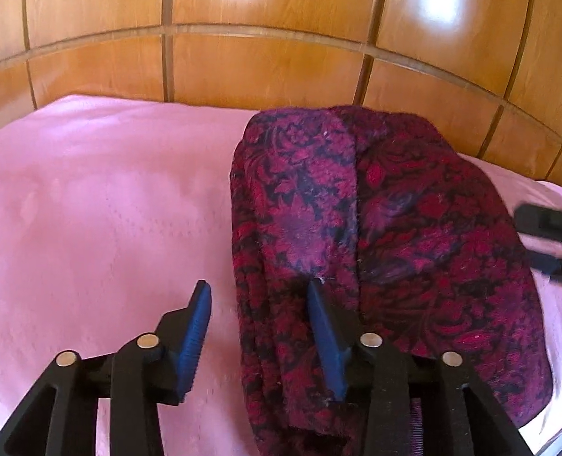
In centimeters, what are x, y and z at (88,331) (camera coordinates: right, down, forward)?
(-14.3, 8.1, 16.7)

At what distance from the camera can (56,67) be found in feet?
1.247

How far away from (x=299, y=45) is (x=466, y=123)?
1.328ft

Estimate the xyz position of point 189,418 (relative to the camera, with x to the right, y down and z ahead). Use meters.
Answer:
(-0.055, 0.122, 0.142)

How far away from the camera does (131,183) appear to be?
0.281 m

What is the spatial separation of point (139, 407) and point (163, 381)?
0.045 feet

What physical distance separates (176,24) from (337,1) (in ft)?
0.947

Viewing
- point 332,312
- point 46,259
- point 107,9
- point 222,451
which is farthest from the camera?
point 107,9

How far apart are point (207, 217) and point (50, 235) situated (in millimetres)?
168

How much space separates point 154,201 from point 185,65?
321mm

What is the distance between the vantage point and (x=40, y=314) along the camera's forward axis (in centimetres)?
16.1

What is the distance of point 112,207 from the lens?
0.253m

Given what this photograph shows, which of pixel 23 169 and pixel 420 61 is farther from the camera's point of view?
pixel 420 61

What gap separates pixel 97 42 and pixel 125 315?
1.712 feet

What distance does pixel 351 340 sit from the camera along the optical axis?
0.262ft

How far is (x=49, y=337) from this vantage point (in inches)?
6.00

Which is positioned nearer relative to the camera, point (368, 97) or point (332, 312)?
point (332, 312)

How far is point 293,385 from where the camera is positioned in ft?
0.318

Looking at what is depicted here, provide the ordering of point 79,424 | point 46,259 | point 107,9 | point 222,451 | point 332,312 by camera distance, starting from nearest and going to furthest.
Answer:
point 79,424 < point 332,312 < point 222,451 < point 46,259 < point 107,9

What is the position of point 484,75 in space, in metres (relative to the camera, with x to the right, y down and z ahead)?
(0.448, -0.320, 0.424)

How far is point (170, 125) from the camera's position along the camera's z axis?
388mm

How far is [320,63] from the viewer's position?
1.467 feet

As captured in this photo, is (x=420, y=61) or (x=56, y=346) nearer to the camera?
(x=56, y=346)
